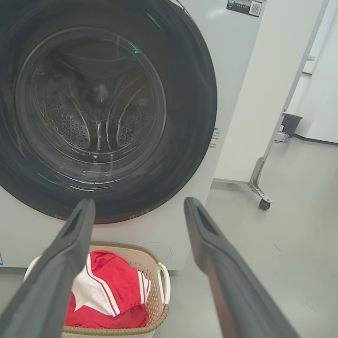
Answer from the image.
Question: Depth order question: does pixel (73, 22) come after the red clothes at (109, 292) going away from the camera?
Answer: nope

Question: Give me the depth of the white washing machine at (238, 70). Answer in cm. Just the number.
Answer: 47.8

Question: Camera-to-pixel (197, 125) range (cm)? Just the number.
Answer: 44.6

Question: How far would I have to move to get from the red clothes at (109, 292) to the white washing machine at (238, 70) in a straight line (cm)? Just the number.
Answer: 51.1

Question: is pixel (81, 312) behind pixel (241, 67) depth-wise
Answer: nope

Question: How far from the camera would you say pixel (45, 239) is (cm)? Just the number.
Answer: 52.8

